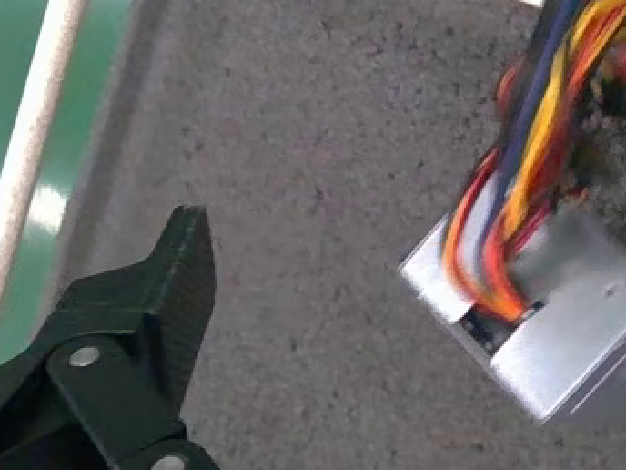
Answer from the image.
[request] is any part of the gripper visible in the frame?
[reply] Yes, a black gripper finger is visible at the lower left.
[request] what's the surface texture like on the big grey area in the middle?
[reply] rough, with dark speckles
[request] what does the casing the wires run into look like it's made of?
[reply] bare silvery metal
[request] Tell me whether point column 477, row 137 is closer to the camera than point column 264, row 186.
[reply] yes
